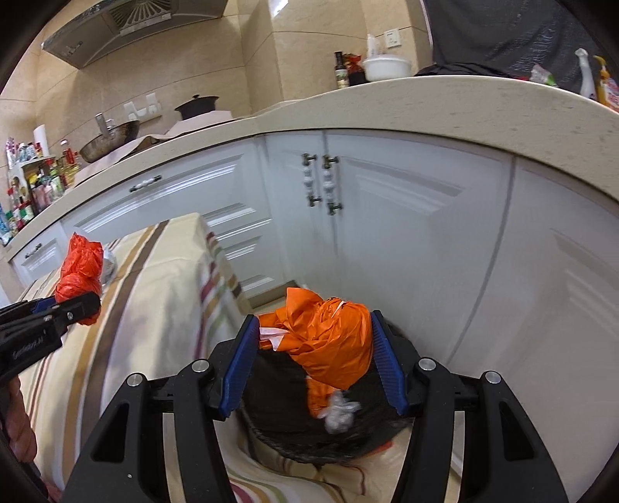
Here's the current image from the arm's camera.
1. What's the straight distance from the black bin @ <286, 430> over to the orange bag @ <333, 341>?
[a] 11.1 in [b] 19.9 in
a
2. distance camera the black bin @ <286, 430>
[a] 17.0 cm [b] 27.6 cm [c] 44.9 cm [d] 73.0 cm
b
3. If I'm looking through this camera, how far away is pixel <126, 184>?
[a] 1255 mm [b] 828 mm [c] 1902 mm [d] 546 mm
d
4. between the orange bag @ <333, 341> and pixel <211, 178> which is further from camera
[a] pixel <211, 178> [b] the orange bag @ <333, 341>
a
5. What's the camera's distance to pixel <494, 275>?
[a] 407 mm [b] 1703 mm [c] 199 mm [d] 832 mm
c
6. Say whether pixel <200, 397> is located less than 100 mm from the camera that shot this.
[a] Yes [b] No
a
